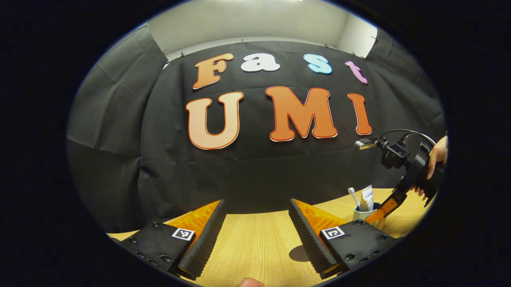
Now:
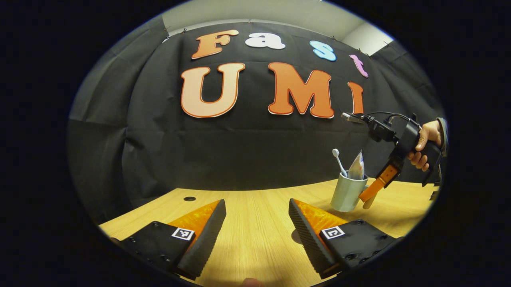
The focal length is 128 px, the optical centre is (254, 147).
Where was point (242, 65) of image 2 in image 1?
[241, 94]
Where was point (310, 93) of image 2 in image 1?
[310, 114]
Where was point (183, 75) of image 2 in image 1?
[187, 106]
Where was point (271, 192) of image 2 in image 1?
[280, 214]
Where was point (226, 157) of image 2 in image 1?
[235, 184]
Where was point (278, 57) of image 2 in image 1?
[274, 80]
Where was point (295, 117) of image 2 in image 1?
[297, 141]
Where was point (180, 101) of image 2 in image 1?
[187, 133]
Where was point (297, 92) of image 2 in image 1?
[296, 116]
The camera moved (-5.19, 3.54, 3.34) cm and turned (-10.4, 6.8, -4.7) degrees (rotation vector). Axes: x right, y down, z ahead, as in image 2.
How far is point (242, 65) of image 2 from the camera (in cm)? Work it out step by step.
Same point in image 1: (241, 94)
Lens distortion: too large to triangulate
Depth by eye ≈ 55.0 cm
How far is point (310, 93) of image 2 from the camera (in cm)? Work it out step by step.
Same point in image 1: (310, 114)
Lens distortion: too large to triangulate
Depth by eye ≈ 60.5 cm
